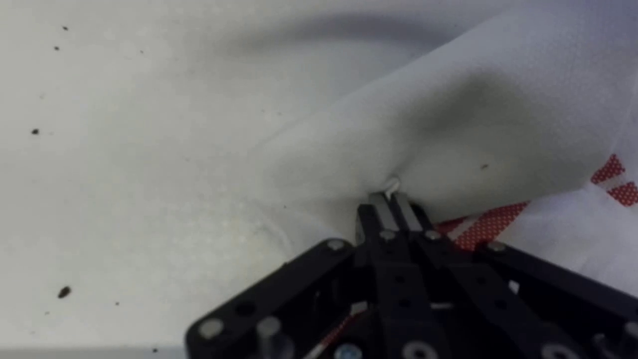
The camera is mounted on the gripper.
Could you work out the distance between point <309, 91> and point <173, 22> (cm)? 7
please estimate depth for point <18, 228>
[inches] 7
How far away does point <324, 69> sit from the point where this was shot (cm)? 18
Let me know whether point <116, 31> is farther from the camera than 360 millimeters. nope
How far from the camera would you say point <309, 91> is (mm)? 176
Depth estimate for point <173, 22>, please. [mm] 177
